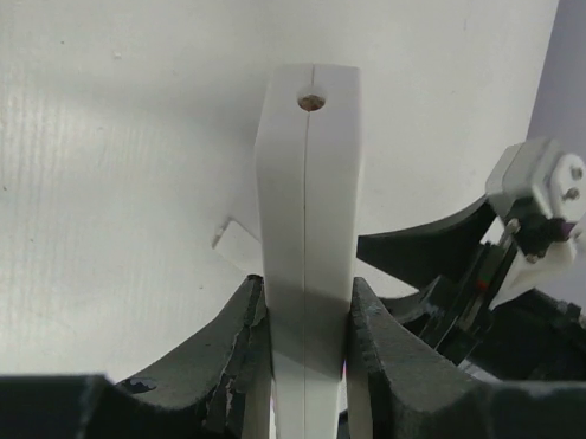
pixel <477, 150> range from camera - 63.6 cm.
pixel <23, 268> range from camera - 25.3 cm.
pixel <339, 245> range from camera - 10.2 cm.
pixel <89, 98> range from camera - 25.5 cm.
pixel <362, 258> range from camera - 37.6 cm.
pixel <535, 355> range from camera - 26.3 cm.
